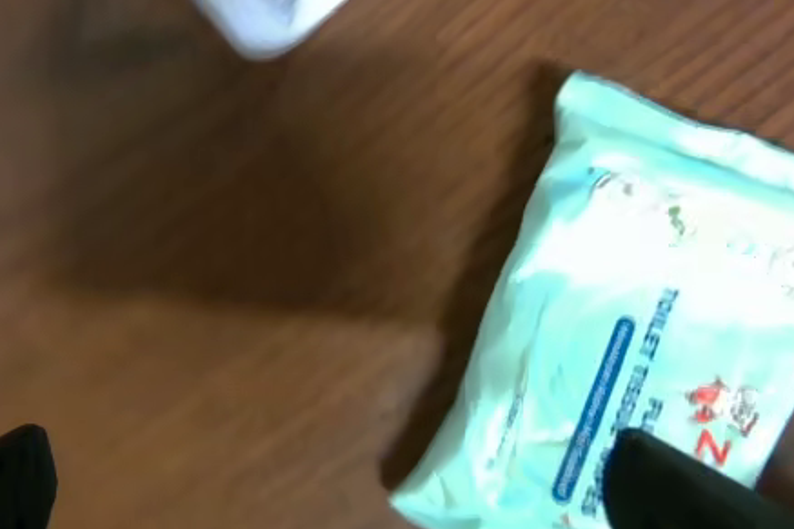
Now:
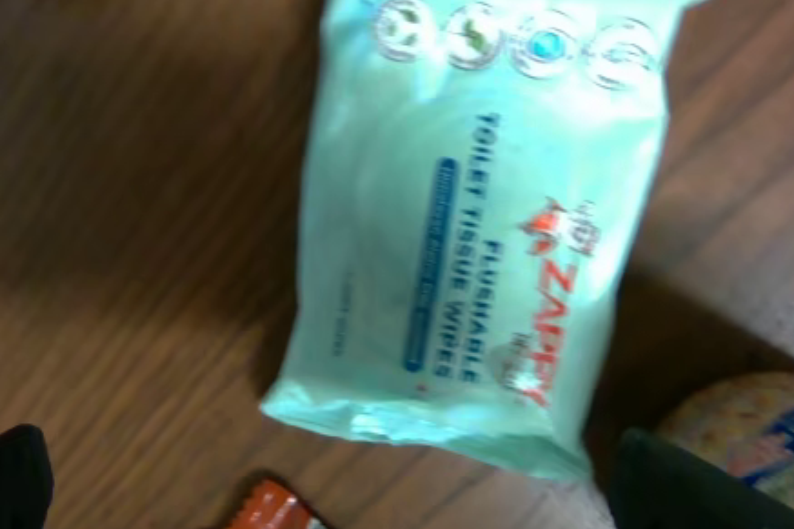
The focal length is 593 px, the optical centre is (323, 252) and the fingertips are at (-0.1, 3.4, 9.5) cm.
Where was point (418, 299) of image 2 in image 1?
[577, 436]
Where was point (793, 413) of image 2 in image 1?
out of view
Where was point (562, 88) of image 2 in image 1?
[746, 283]
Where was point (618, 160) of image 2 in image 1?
[785, 358]
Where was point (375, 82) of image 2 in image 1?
[580, 238]
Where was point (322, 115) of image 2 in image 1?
[521, 253]
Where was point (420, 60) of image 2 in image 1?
[626, 229]
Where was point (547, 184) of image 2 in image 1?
[716, 362]
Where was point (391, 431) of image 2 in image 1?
out of view
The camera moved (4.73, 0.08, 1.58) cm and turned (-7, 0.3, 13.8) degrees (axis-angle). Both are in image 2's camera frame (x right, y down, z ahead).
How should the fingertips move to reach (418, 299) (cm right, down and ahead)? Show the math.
Match in image 1: (577, 436)
Lens distortion: small
With the camera's turn undone = (577, 436) rotated by (7, -0.3, -13.8) degrees = (595, 296)
Shift in x = 595 - 418 = 177 px
Pixels from centre = 595 - 323 = 272 px
Depth = (focal length * move right - pixels from centre * move ahead) / shift = (593 * 4.73 - 272 * 1.58) / 177 = (2804.89 - 429.76) / 177 = 2375.13 / 177 = 13.4 cm
Right of the camera = (x - centre x) * depth / focal length = (418 - 323) * 13.4 / 593 = 2.1 cm
Down from the camera = (y - centre y) * depth / focal length = (299 - 252) * 13.4 / 593 = 1.1 cm
From the fingertips = (right, down, depth) - fingertips = (2.1, 1.1, 13.4) - (-0.1, 3.4, 9.5) = (2.2, -2.3, 3.9) cm
If I closed now, would that point be between the fingertips? no
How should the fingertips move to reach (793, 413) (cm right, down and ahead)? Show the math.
Match in image 1: out of view, so can't triangulate
Depth by eye ≈ 12.3 cm
Right of the camera ≈ 9.9 cm
Down from the camera ≈ 3.4 cm
From the fingertips = (right, down, depth) - fingertips = (9.9, 3.4, 12.3) - (-0.1, 3.4, 9.5) = (10.0, 0.0, 2.8) cm
If I closed now, would that point be between the fingertips? no
